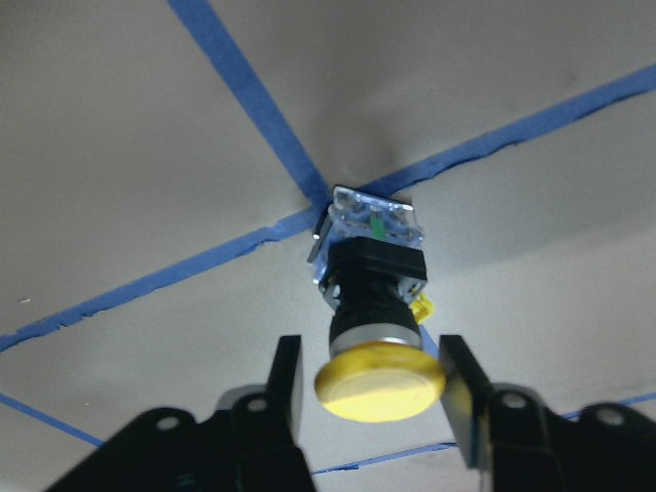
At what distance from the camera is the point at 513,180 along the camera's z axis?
17.9 centimetres

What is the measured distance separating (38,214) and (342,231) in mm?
118

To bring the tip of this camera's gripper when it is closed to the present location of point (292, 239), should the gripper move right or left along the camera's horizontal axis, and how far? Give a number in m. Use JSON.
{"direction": "left", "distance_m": 0.029}

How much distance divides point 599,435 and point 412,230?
0.09 metres

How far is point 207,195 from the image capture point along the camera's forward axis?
0.18 meters

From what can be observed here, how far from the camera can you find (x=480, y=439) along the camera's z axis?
0.361 feet

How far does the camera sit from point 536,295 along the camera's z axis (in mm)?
228

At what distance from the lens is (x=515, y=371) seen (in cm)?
27.8

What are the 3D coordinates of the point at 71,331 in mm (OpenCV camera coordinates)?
(-131, 43, 236)

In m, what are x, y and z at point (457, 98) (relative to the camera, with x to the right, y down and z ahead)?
(0.039, -0.047, 0.154)

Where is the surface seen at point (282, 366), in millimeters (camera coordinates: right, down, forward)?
(-15, 33, 132)

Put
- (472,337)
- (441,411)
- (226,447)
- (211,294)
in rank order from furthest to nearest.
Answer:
(441,411)
(472,337)
(211,294)
(226,447)

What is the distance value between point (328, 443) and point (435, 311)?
162 mm

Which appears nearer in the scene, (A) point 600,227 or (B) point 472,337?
(A) point 600,227

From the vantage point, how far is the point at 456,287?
0.22 meters

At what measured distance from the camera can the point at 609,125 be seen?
0.534 feet

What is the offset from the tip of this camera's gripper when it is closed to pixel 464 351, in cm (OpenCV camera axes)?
(2.6, -0.8, -1.9)

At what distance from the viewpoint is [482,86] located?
0.15m

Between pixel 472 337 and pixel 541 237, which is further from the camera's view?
pixel 472 337

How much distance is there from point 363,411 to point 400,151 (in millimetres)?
87

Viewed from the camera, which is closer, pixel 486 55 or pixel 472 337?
pixel 486 55

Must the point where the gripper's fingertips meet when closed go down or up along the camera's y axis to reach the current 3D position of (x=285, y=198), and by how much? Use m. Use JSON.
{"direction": "up", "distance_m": 0.056}

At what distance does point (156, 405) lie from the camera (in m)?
0.29

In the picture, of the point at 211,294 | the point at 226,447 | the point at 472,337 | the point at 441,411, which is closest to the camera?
the point at 226,447

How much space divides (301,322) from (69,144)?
128 millimetres

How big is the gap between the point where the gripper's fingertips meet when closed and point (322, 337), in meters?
0.09

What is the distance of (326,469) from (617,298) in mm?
254
